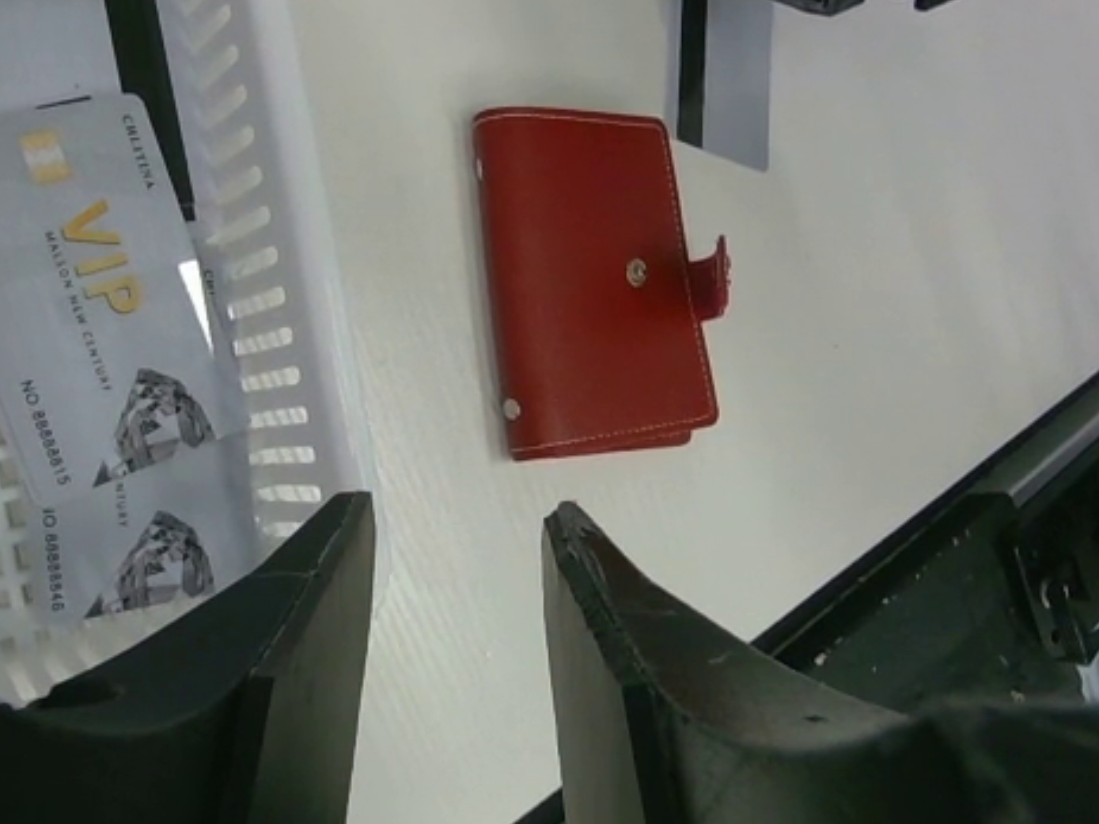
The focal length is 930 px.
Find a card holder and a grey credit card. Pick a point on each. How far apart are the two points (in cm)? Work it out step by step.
Card holder: pixel (601, 298), depth ≈ 28.8 cm
Grey credit card: pixel (41, 212), depth ≈ 20.9 cm
Difference across the image ≈ 14.0 cm
Depth difference = 28.8 - 20.9 = 7.9 cm
Distance = √(difference across the image² + depth difference²) = √(14.0² + 7.9²) = 16.1 cm
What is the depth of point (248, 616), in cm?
9.5
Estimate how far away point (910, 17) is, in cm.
41.2
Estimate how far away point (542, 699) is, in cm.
28.4
